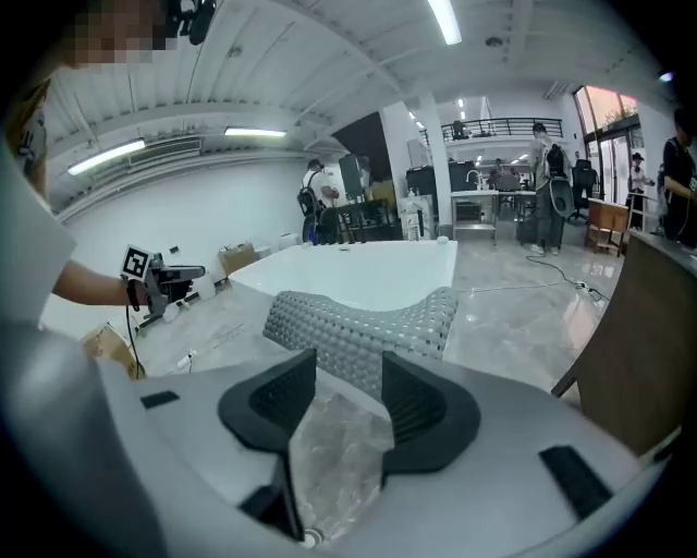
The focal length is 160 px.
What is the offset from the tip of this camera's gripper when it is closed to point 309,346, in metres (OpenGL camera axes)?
(-0.097, -0.146, -0.314)

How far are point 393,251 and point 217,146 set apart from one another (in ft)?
12.96

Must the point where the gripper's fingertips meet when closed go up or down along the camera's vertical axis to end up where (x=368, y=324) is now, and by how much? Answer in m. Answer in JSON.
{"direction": "down", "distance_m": 0.063}

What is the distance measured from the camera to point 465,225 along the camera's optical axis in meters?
2.23

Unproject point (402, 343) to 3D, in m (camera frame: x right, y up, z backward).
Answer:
(0.107, -0.140, -0.301)

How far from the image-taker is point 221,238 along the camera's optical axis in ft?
9.41

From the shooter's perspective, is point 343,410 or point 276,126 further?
point 276,126

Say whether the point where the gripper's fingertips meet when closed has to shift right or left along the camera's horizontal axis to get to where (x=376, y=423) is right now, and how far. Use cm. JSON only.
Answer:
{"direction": "right", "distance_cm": 12.7}

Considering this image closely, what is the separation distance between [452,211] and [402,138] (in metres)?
2.15

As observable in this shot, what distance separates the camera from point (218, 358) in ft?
3.38

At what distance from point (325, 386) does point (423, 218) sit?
243.0cm

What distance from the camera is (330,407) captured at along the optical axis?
662mm

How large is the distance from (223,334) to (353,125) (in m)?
4.39

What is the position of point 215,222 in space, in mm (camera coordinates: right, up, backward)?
(-2698, 1012, -2732)

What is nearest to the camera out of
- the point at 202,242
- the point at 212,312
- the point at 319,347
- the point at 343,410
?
the point at 319,347

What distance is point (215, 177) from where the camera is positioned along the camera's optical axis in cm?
253.8

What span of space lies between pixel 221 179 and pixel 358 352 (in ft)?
13.48

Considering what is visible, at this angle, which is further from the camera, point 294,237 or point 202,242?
point 294,237

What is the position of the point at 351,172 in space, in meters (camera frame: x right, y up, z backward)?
(0.066, 2.206, -3.309)

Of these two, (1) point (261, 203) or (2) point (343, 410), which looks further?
(1) point (261, 203)

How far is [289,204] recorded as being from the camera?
12.989ft

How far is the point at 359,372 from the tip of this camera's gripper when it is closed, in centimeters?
27.6

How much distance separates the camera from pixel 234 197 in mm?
2954

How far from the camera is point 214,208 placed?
2.67 m

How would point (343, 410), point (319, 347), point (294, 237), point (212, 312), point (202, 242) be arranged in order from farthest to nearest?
point (294, 237)
point (202, 242)
point (212, 312)
point (343, 410)
point (319, 347)

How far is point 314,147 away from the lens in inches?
146.34

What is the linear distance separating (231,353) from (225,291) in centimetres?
191.0
